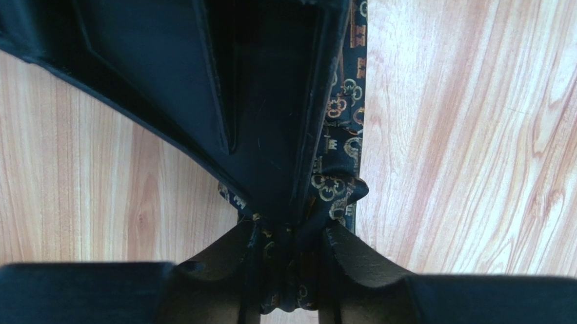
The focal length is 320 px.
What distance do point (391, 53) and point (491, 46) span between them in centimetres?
4.7

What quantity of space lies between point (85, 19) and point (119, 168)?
0.101 metres

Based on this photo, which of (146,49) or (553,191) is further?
(553,191)

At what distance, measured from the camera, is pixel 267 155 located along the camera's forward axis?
0.305 ft

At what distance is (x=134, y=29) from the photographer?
70 mm

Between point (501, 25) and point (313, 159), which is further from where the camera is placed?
point (501, 25)

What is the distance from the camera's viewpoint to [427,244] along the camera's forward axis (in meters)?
0.167

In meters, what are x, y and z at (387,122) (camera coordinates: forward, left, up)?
(0.152, -0.048, 0.019)

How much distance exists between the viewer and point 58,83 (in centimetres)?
14.7

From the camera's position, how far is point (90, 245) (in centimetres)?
16.5

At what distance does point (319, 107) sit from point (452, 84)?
4.09 inches

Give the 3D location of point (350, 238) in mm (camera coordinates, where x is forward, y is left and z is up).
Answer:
(95, -19, -23)

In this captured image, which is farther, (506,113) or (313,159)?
(506,113)

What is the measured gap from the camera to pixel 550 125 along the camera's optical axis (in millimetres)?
153

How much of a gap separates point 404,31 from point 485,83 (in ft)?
0.153

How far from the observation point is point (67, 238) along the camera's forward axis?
0.539 feet

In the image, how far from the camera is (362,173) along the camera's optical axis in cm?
15.8
